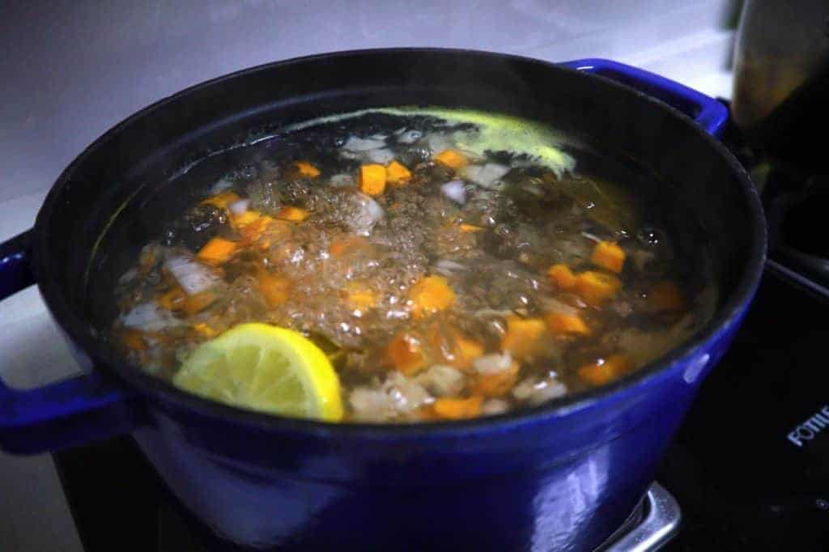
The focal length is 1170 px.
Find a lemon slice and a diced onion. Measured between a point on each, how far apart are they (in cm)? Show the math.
Lemon slice: pixel (264, 373), depth ≈ 40.4 cm
Diced onion: pixel (149, 317), depth ≈ 46.4 cm
Gap across the image ≈ 5.6 cm
Depth gap = 46.4 - 40.4 = 6.0 cm
Straight-line distance = √(gap across the image² + depth gap²) = √(5.6² + 6.0²) = 8.2 cm
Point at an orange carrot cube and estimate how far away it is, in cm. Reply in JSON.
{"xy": [457, 408], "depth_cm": 41.4}
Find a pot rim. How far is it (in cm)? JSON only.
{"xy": [386, 431], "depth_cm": 34.2}
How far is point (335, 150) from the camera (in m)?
0.559
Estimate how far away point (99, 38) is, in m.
0.538
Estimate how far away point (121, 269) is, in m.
0.483
